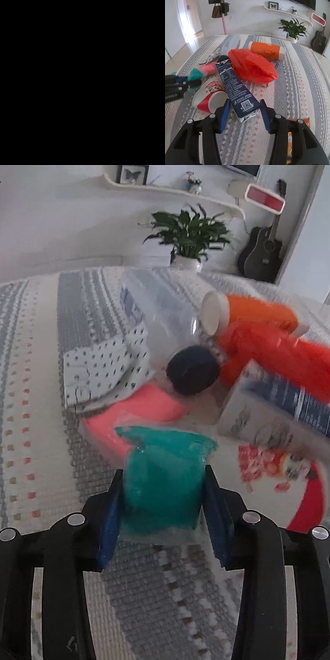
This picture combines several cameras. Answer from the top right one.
Measured from the camera, the crumpled red plastic bag seen at (x=253, y=66) is 142 mm away.
The surface at (x=242, y=71) sits 151 mm from the camera.
Between the surface at (x=245, y=76) and the navy milk carton seen at (x=236, y=87), the one that lies farther from the camera is the surface at (x=245, y=76).
The estimated depth of the surface at (x=254, y=28) from the camera is 1275 mm.
The depth of the surface at (x=271, y=100) is 171 mm.
The surface at (x=263, y=127) has a depth from the camera of 136 mm.
